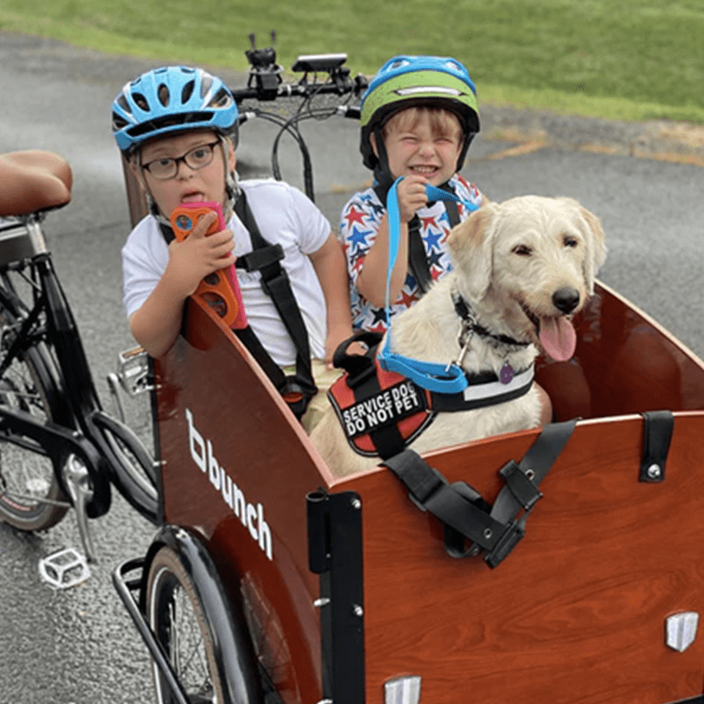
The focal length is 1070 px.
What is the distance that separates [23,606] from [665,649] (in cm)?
221

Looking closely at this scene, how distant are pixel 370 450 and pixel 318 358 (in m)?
0.67

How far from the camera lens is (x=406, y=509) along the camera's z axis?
1798 mm

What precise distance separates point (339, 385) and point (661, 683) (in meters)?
0.91

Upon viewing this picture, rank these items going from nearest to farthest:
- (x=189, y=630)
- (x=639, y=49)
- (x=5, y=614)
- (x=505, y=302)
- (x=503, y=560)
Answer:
(x=503, y=560) < (x=505, y=302) < (x=189, y=630) < (x=5, y=614) < (x=639, y=49)

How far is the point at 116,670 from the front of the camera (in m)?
3.24

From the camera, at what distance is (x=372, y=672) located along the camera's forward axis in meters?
1.87

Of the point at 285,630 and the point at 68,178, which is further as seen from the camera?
the point at 68,178

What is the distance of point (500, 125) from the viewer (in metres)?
9.01

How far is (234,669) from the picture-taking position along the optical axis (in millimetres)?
2172

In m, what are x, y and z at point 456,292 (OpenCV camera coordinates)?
(0.23, -0.13, 2.36)

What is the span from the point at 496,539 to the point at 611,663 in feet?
1.53

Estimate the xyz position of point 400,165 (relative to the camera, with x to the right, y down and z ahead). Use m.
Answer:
(0.13, -0.49, 2.82)

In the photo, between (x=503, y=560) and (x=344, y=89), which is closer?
(x=503, y=560)

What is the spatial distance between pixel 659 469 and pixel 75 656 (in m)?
2.08

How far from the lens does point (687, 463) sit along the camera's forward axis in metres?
1.99

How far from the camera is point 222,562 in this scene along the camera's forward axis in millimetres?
2293

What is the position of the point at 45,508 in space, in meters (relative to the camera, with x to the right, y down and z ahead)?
(-1.06, 0.54, 3.71)

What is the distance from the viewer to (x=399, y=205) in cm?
255

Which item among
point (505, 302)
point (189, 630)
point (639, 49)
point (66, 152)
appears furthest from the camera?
point (639, 49)

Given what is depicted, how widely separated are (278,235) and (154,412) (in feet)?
1.98

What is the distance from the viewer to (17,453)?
391cm

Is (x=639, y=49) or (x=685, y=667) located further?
(x=639, y=49)
